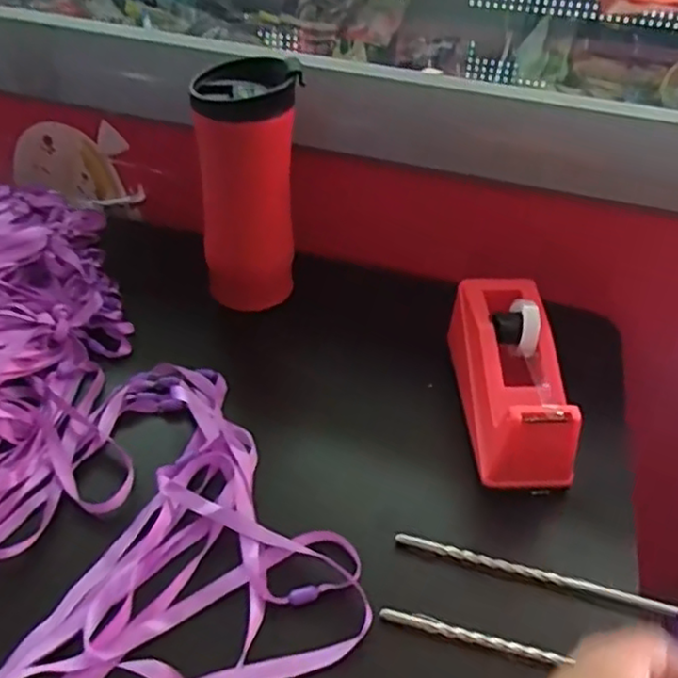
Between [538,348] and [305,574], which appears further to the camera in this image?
[538,348]

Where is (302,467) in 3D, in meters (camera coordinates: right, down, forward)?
(-0.043, 0.153, 0.825)

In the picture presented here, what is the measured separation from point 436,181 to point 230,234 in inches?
10.81

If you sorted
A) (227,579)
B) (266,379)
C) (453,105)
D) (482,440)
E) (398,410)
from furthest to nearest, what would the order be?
(398,410), (266,379), (453,105), (482,440), (227,579)

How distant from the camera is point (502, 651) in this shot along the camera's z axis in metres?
0.379

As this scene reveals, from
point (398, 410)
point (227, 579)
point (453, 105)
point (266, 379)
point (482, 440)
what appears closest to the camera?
point (227, 579)

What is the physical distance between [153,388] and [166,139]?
29.4 cm

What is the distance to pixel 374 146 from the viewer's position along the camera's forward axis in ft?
2.233

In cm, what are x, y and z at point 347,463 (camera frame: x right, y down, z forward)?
(1.1, 15.3, 85.1)

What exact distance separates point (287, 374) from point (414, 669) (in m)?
0.431

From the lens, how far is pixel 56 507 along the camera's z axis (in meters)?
0.440

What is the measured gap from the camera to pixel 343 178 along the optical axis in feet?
2.244

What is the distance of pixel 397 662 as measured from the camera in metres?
0.383

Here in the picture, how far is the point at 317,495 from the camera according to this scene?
84.4cm

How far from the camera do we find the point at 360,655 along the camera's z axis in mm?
382

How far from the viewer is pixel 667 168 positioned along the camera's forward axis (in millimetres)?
723

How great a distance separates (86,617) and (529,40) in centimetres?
112.8

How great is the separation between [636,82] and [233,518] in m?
0.958

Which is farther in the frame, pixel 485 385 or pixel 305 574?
pixel 485 385

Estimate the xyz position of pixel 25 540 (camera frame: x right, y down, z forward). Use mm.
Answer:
(-190, 122, 422)

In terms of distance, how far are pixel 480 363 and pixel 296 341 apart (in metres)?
0.324

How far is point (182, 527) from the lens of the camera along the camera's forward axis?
0.430 meters

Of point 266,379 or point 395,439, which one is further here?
point 395,439
